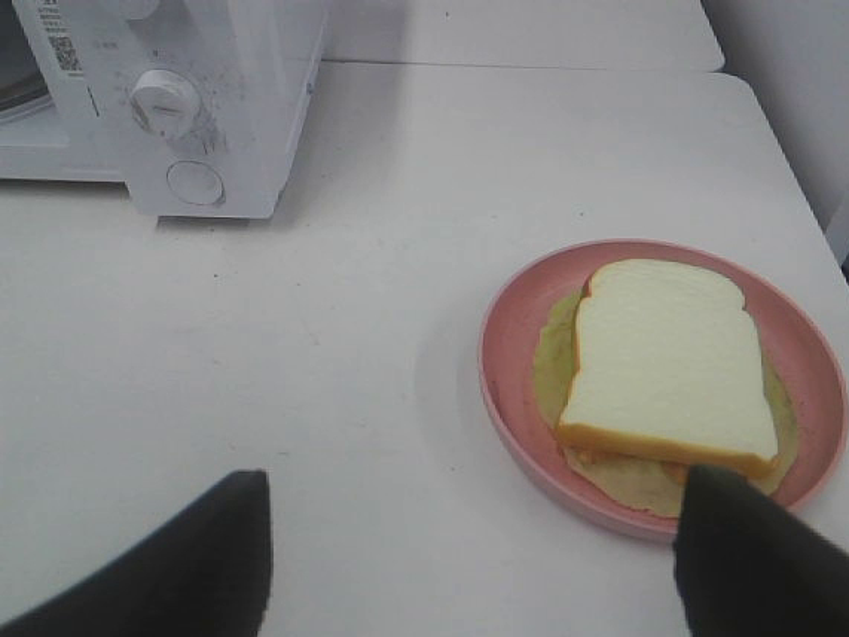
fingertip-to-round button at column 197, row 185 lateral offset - 18 cm left
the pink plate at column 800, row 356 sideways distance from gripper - 20 cm right
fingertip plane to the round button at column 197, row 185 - 40 cm
